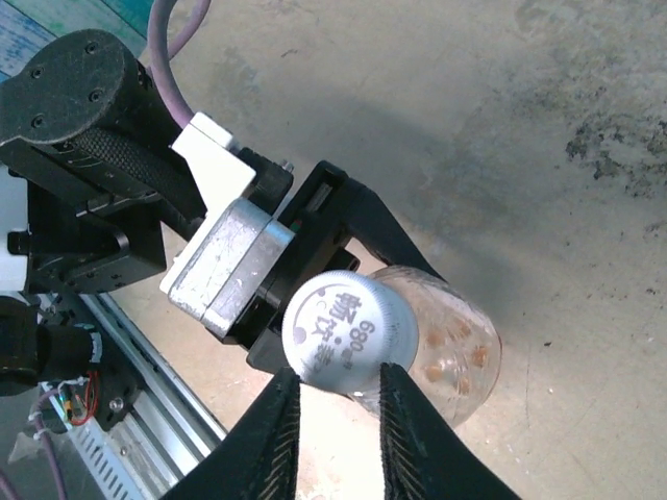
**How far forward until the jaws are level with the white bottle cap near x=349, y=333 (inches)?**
0.3 inches

